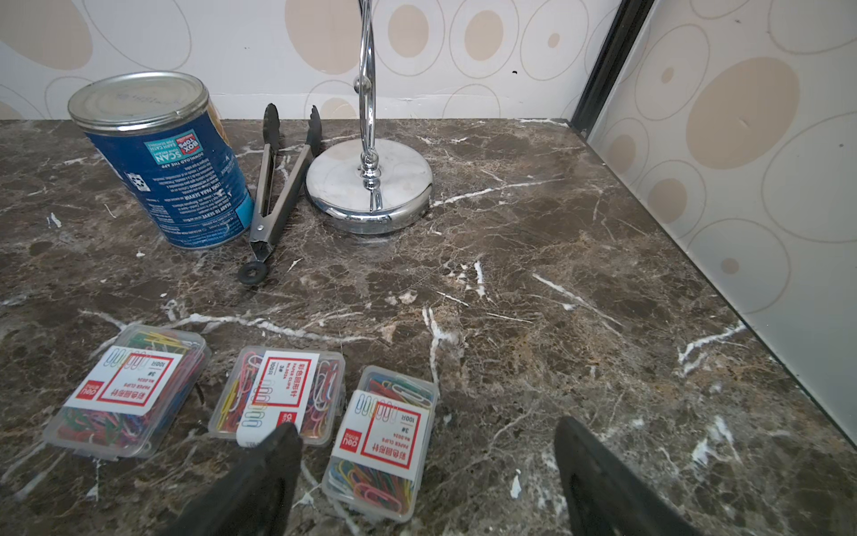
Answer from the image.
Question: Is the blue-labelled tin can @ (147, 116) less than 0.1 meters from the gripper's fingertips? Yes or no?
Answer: no

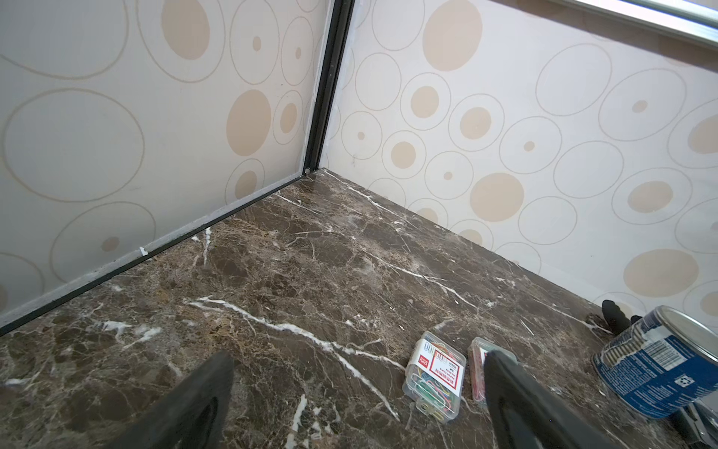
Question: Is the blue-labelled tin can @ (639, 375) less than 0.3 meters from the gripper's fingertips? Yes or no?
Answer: no

